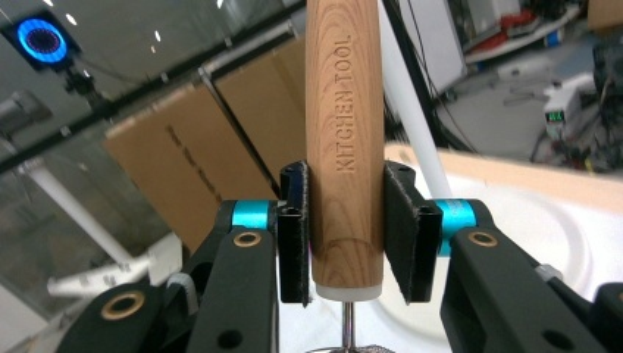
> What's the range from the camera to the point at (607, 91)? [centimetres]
Approximately 124.5 cm.
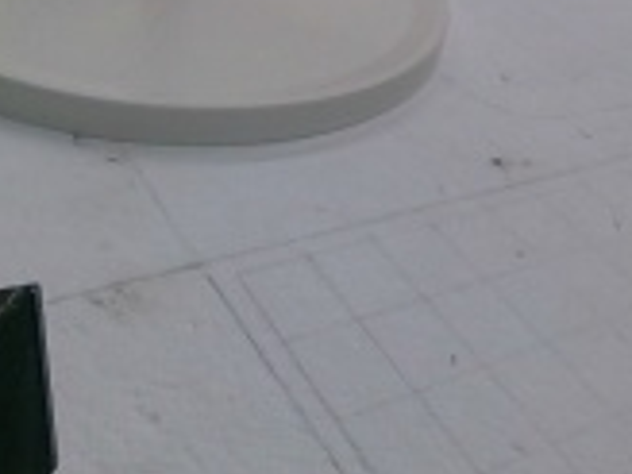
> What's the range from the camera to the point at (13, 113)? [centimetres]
Approximately 23.8 cm.
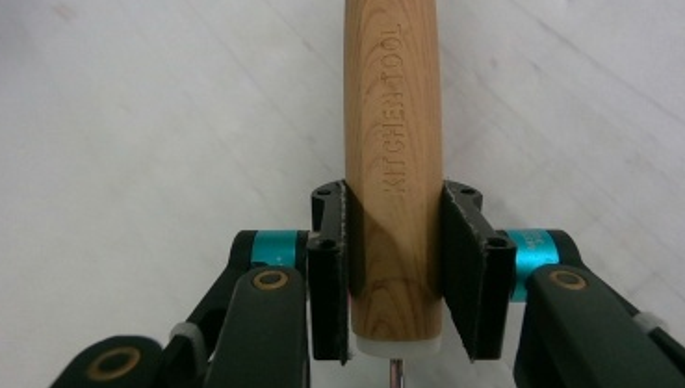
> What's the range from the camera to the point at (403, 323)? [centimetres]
Approximately 8.4 cm.
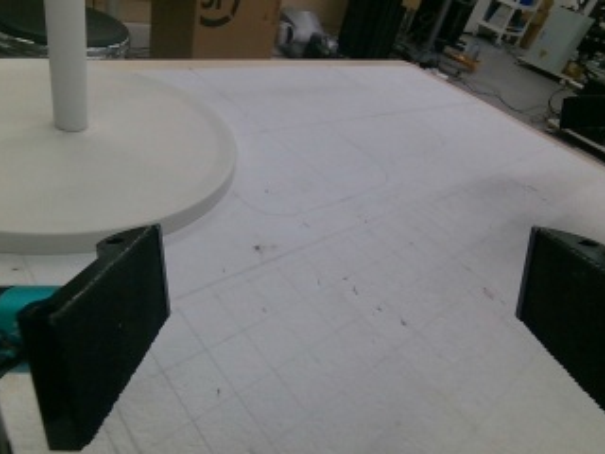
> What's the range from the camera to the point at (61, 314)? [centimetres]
Approximately 6.2 cm.
